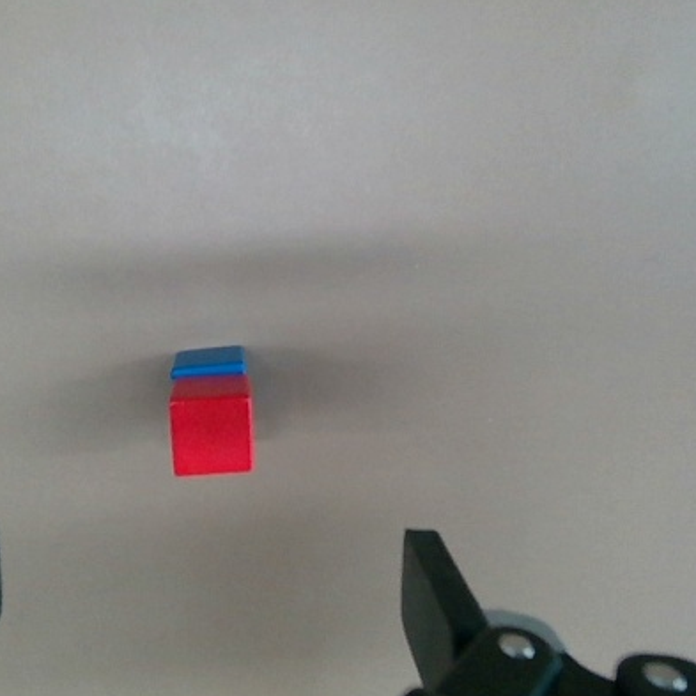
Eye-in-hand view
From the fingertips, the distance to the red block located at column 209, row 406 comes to 248 mm.
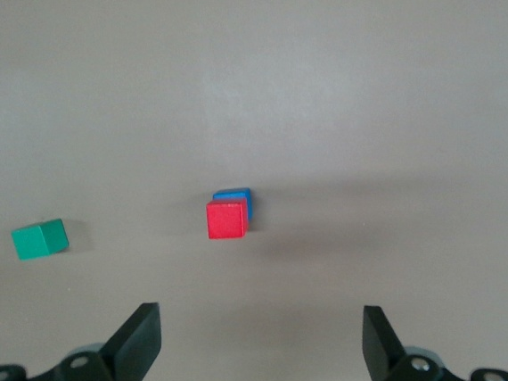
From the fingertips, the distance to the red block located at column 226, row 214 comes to 316 mm.
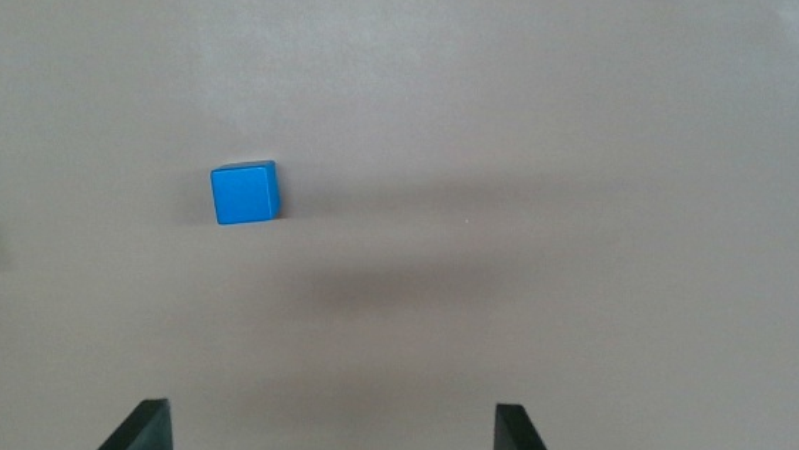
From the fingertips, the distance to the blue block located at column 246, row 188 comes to 345 mm.
